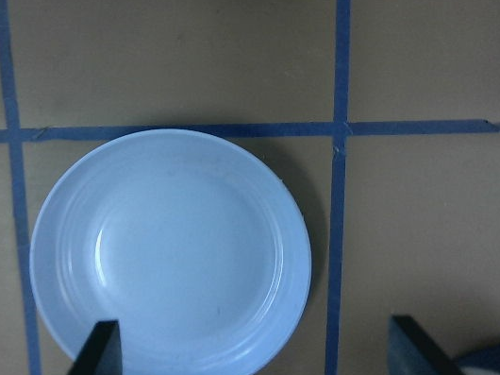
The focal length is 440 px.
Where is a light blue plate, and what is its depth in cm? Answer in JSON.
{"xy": [171, 259], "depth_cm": 32.9}
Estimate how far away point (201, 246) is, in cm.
32.7
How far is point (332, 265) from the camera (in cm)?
33.2
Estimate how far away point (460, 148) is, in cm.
31.6
